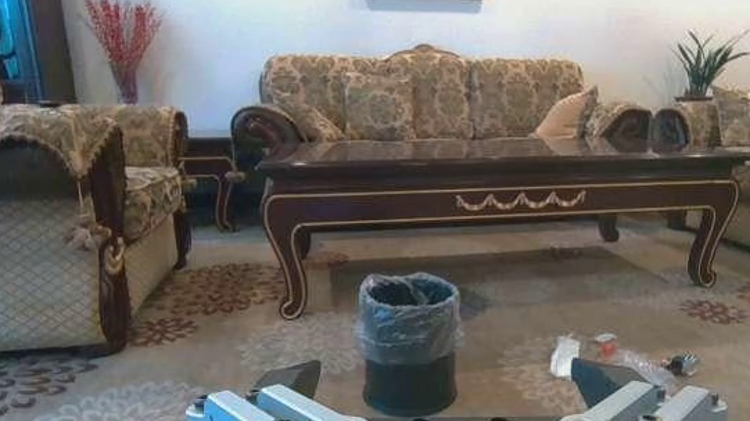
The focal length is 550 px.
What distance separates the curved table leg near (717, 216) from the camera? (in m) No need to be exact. 2.0 metres
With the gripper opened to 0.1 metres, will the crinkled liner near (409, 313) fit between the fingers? no
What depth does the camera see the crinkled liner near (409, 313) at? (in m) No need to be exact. 1.2 metres
